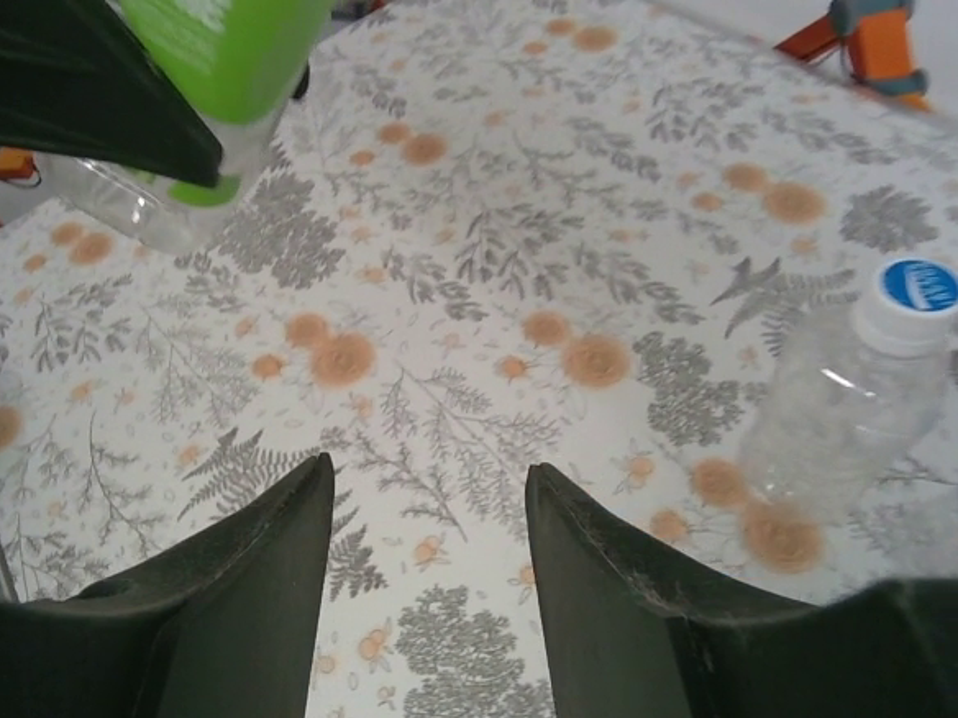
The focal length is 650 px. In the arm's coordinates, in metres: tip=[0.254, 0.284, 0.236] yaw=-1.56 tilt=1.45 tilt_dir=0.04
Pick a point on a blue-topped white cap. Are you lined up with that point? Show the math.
Blue-topped white cap: pixel (912, 299)
Going straight down, the gripper lands at: (506, 663)
Error right in the image: about 0.158 m
Error up in the image: about 0.083 m
Image right, in the arm's axes = (cos(yaw), sin(yaw)) = (cos(-1.56), sin(-1.56)) = (0.011, -1.000)
Image up, in the arm's axes = (-sin(yaw), cos(yaw)) = (1.000, 0.011)
Move = error right * image right + error up * image up = 0.158 * (0.011, -1.000) + 0.083 * (1.000, 0.011) = (0.085, -0.157) m
Goal = tip + move = (0.254, 0.284) + (0.085, -0.157) = (0.339, 0.127) m
Length of the move = sqrt(0.085^2 + (-0.157)^2) = 0.179 m
Lined up (within 0.02 m)? 0.179 >= 0.02, so no
